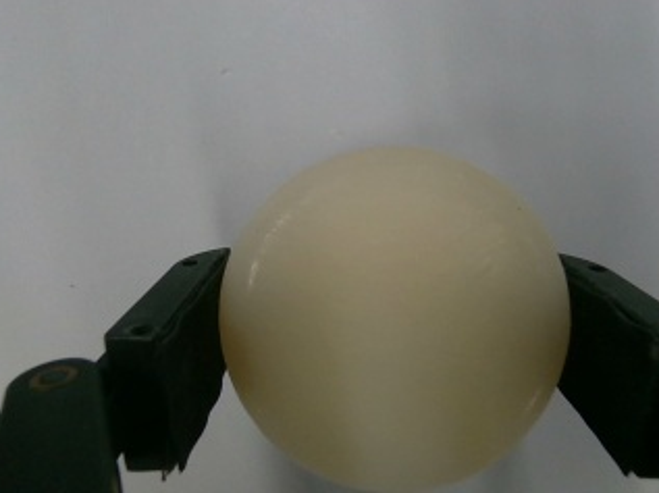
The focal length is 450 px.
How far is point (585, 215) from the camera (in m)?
0.111
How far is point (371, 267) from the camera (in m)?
0.069
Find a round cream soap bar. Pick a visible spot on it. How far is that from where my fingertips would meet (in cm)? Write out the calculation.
Where the fingertips would meet: pixel (375, 269), depth ≈ 11.2 cm
Round cream soap bar: pixel (398, 310), depth ≈ 6.8 cm
Forward = object depth - fingertip depth = 6.8 - 11.2 = -4.4 cm
Right of the fingertips ≈ 0.0 cm
Down from the fingertips ≈ 0.4 cm
Distance = √(forward² + right² + down²) = √((-4.4)² + 0.0² + 0.4²) = 4.4 cm
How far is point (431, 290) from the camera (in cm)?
6.7
